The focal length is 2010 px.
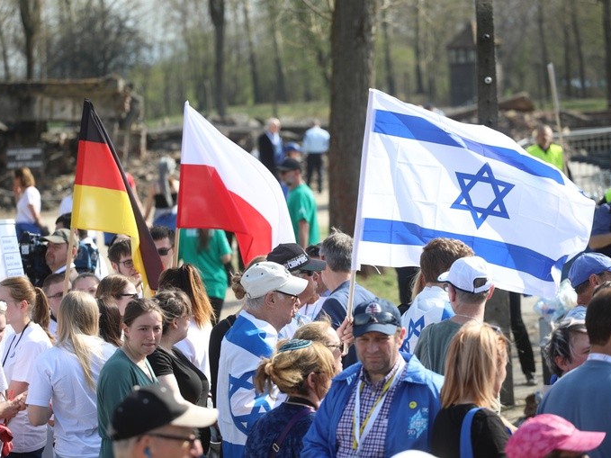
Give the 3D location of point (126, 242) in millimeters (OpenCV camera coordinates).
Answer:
(-1481, 112, 16615)

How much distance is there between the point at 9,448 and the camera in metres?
11.7

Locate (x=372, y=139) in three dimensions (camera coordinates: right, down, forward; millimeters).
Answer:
(414, -547, 12339)

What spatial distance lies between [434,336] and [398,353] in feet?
5.28

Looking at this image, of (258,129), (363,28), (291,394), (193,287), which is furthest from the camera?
(258,129)

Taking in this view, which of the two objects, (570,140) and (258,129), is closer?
(570,140)

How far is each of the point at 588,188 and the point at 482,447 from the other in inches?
930

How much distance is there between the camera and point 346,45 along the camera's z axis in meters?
26.5

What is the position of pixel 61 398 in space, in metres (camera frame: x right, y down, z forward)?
(-1.32, 0.91, 10.84)

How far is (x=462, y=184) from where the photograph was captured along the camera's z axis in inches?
501

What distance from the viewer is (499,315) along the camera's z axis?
59.6 ft

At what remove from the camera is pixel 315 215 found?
2277 centimetres

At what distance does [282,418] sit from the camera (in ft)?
29.4

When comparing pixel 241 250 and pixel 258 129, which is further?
pixel 258 129

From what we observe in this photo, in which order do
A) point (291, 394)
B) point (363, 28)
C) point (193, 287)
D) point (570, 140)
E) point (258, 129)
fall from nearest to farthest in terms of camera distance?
point (291, 394), point (193, 287), point (363, 28), point (570, 140), point (258, 129)

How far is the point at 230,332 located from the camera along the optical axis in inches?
417

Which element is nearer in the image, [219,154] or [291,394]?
[291,394]

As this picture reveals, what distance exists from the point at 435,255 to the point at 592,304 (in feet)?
9.47

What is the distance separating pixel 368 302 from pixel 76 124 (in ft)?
184

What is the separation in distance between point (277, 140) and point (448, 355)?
3080cm

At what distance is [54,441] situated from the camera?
1158 centimetres

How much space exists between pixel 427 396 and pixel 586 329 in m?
1.24

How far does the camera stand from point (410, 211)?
40.9 feet
